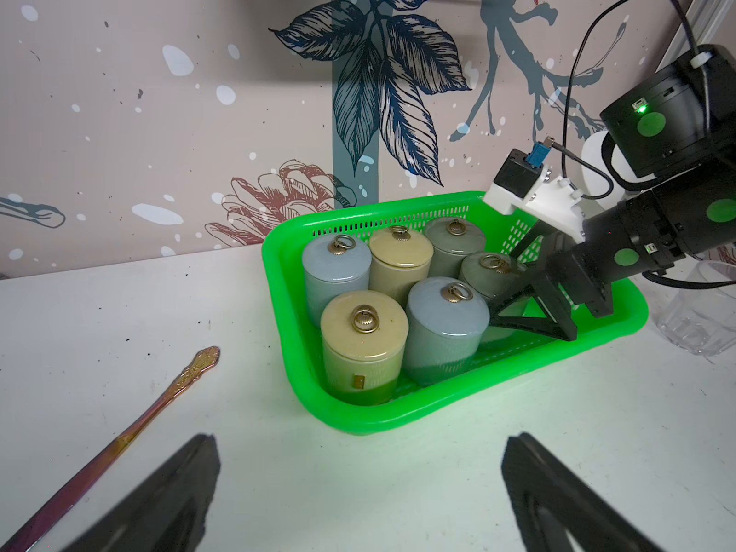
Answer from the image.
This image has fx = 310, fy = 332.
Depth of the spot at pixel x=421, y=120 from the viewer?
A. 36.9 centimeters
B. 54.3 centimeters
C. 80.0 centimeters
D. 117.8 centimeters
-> B
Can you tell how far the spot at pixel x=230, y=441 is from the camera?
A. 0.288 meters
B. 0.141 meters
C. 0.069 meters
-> A
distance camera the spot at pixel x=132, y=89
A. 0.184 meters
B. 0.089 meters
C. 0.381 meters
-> C
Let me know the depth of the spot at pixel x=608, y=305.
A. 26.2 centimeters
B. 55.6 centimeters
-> A
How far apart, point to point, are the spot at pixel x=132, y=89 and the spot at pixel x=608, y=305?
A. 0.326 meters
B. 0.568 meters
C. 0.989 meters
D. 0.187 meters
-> B
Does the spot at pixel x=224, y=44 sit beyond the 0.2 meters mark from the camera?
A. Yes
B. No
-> A
